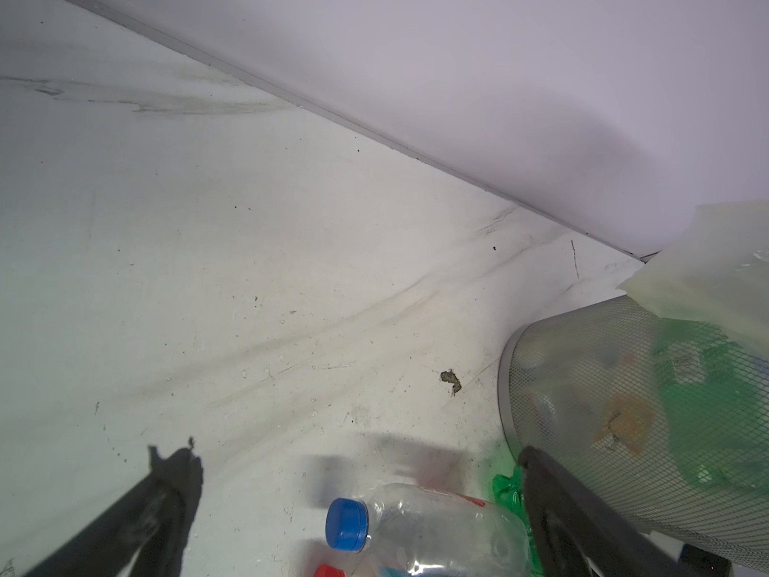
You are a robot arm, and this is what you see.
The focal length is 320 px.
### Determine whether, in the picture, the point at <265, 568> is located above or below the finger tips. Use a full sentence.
The point at <265, 568> appears below the finger tips in the picture.

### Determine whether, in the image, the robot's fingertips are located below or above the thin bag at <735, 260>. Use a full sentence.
In the image, the robot's fingertips are below the thin bag at <735, 260>.

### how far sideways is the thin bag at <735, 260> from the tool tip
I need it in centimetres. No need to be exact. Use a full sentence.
Lining my fingers up with the thin bag at <735, 260> takes a sideways move of 26 centimetres to the right.

